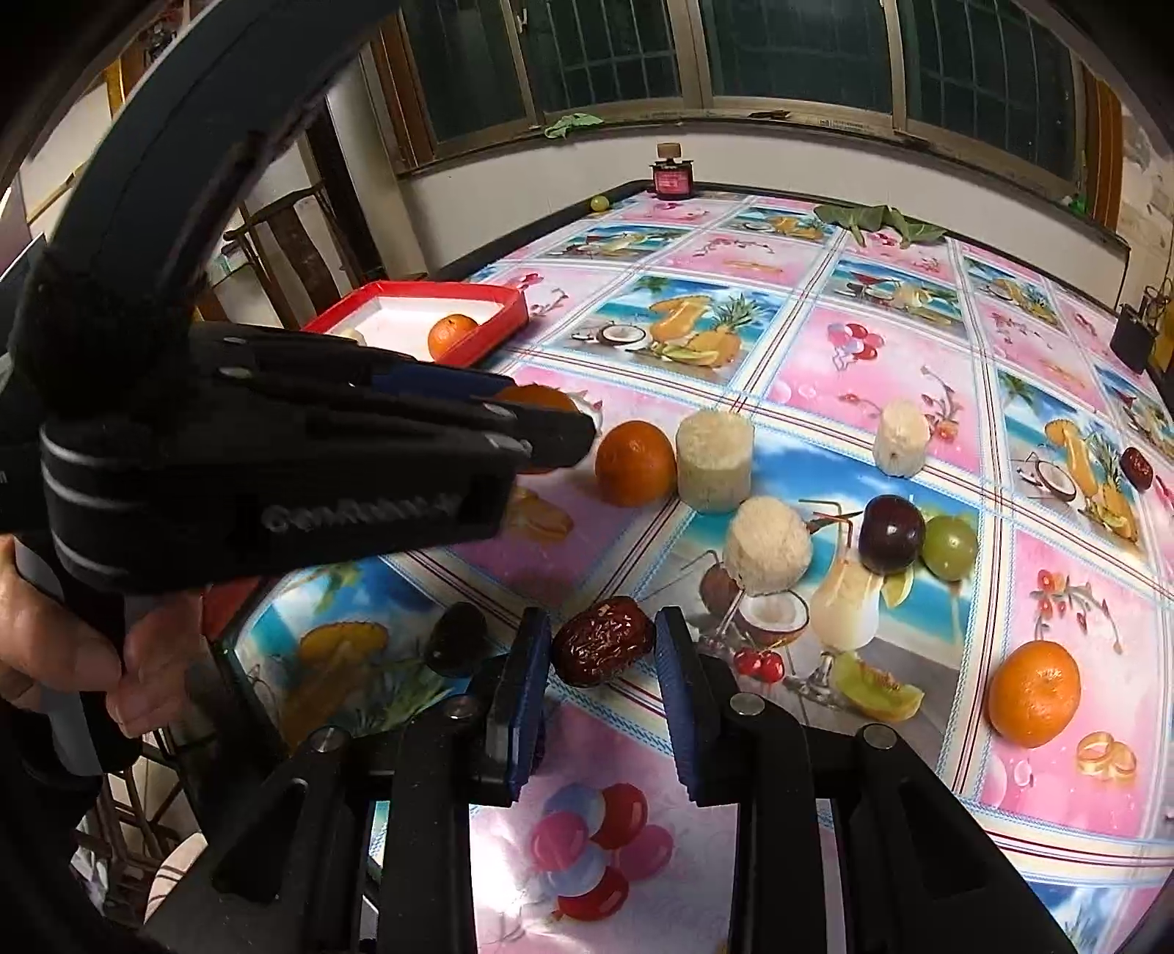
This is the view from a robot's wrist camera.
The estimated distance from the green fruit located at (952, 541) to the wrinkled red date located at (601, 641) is 13.4cm.
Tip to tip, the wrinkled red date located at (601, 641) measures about 2.9cm.
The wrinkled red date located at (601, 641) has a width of 1.9cm.
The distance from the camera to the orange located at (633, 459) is 16.8cm.
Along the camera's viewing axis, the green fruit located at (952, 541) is 13.1cm out.
